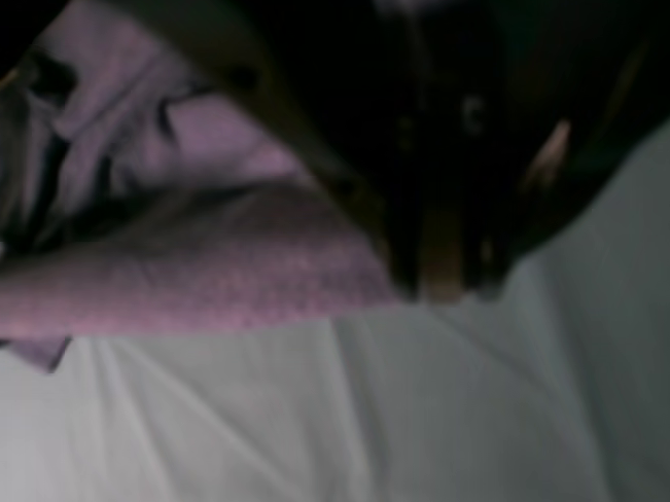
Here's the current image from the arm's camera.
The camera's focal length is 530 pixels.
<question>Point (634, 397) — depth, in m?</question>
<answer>0.202 m</answer>
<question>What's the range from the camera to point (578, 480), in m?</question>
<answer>0.222 m</answer>
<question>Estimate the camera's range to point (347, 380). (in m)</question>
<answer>0.320 m</answer>
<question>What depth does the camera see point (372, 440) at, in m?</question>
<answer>0.309 m</answer>
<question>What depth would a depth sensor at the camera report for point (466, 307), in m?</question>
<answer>0.256 m</answer>
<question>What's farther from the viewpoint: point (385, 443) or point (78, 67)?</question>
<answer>point (78, 67)</answer>
